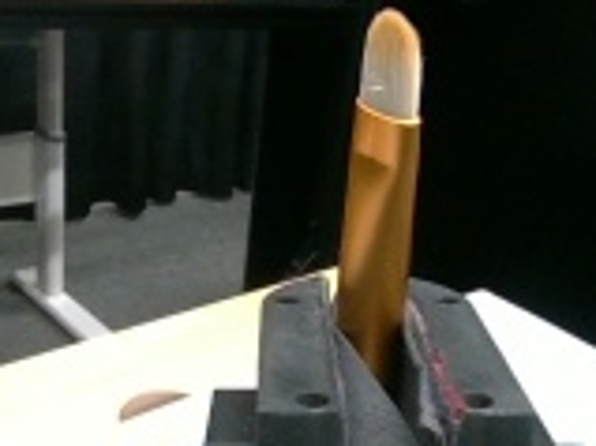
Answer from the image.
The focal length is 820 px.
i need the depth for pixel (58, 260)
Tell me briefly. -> The range from the camera to pixel (58, 260) is 174.5 cm.
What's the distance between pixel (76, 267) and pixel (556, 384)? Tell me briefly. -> A straight line from pixel (76, 267) to pixel (556, 384) would be 170.5 cm long.
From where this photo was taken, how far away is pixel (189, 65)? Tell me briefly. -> From the lens, pixel (189, 65) is about 228.4 cm away.
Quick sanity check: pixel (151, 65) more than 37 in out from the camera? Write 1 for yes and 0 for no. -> 1
